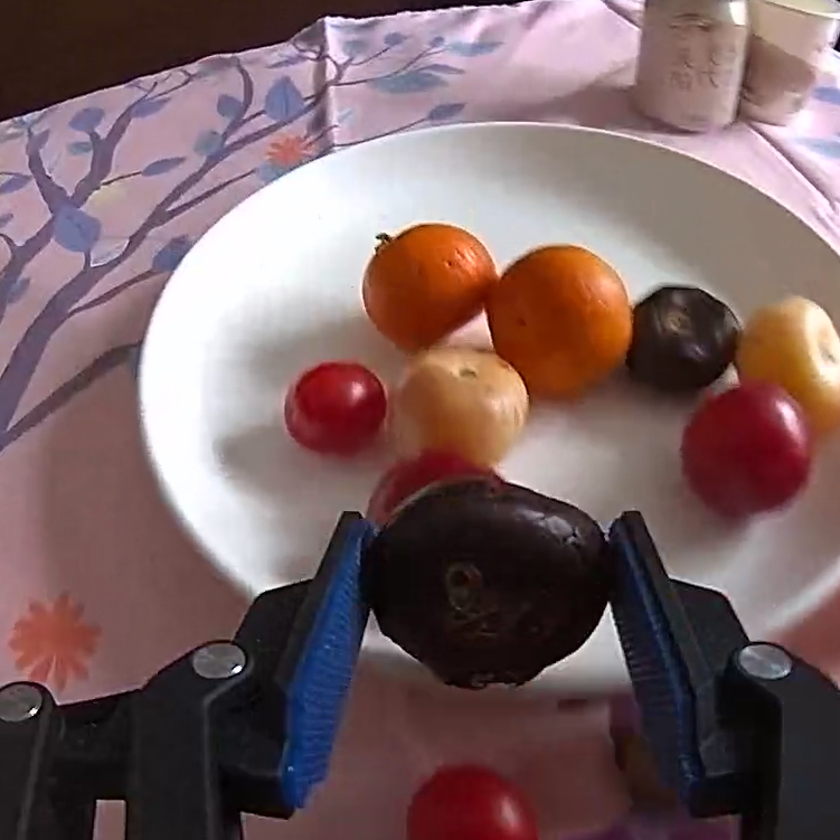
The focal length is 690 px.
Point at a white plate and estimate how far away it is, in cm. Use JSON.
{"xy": [275, 286], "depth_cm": 25.3}
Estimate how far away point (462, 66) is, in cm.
43.4
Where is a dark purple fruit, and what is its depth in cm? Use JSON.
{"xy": [488, 594], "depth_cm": 11.0}
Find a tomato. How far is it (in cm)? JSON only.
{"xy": [471, 826], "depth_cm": 12.2}
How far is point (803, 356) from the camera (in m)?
0.199
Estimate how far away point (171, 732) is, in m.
0.062
